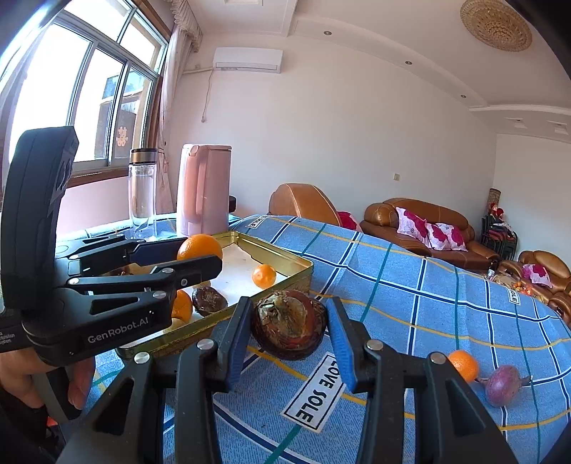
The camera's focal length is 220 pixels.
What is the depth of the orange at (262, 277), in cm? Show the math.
Real size ≈ 3.5 cm
Edges: (256, 285), (272, 268)
Size in pixels = √((272 − 256)² + (285 − 268)²) = 23 px
Depth = focal length × real size / size in pixels = 220 × 3.5 / 23 = 33.5 cm
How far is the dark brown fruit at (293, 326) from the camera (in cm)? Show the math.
Real size ≈ 3.8 cm
Edges: (255, 307), (321, 340)
Size in pixels = √((321 − 255)² + (340 − 307)²) = 74 px
Depth = focal length × real size / size in pixels = 220 × 3.8 / 74 = 11.3 cm
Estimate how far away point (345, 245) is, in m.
0.43
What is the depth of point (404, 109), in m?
2.25
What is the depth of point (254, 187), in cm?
246.9
